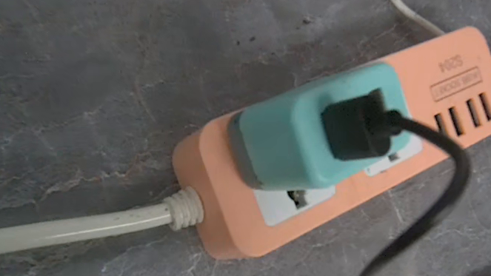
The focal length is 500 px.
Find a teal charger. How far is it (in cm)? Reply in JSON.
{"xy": [279, 140], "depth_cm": 15.0}
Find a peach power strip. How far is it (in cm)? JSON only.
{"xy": [447, 72], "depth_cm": 22.0}
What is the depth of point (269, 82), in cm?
22.0
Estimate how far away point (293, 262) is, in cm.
21.6
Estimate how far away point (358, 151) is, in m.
0.140
